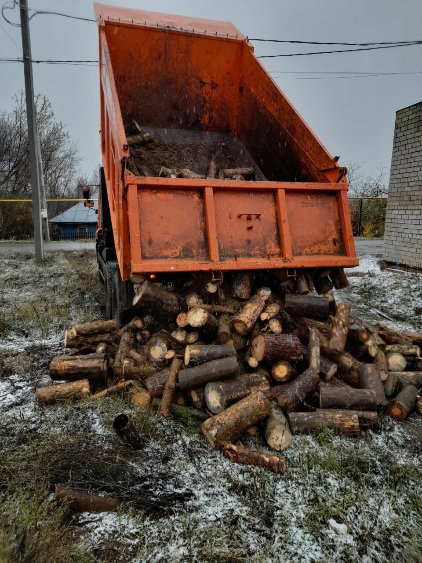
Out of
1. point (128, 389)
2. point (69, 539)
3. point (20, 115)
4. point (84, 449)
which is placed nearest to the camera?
point (69, 539)

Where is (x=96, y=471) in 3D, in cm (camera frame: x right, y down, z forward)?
(-76, 125, 248)

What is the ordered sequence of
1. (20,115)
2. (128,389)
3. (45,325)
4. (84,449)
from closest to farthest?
(84,449) → (128,389) → (45,325) → (20,115)

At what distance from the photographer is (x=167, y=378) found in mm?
3350

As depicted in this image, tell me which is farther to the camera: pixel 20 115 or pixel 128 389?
pixel 20 115

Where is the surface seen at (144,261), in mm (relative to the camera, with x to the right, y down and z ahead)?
(-601, -184, 3389)

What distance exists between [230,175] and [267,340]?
8.71 feet

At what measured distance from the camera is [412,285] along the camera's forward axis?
24.8ft

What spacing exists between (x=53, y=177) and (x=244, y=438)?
32813 mm

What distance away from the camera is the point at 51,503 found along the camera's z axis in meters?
2.16

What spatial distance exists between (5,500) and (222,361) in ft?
5.83

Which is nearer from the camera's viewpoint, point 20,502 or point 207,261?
point 20,502

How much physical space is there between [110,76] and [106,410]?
12.4 ft

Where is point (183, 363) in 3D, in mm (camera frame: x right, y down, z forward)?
(-252, 757, 3447)

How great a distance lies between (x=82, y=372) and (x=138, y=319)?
81 cm

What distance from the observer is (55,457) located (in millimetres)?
2521

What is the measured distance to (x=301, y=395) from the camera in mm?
3217

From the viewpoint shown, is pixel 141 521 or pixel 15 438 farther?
pixel 15 438

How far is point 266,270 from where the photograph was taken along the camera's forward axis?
158 inches

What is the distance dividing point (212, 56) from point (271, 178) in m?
2.17

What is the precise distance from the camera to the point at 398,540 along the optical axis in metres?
2.05

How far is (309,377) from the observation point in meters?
3.30

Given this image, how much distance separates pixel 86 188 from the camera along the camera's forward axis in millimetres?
6988
